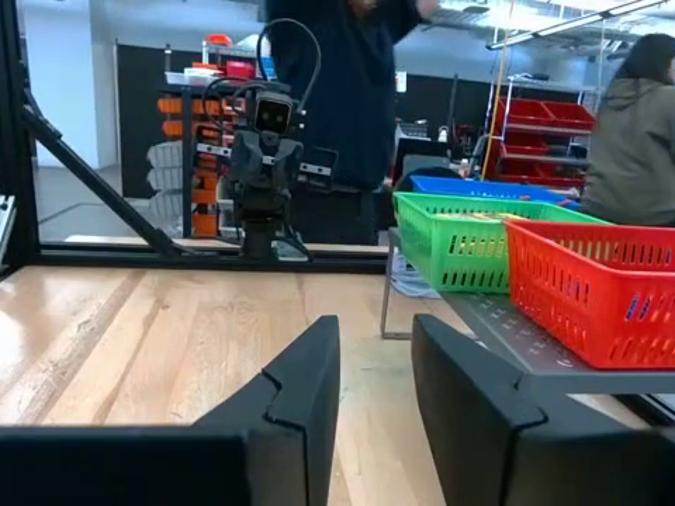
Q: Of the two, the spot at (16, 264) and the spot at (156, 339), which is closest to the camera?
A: The spot at (156, 339)
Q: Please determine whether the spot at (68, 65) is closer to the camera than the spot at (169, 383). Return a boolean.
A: False
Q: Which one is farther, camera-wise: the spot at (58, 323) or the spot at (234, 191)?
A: The spot at (234, 191)
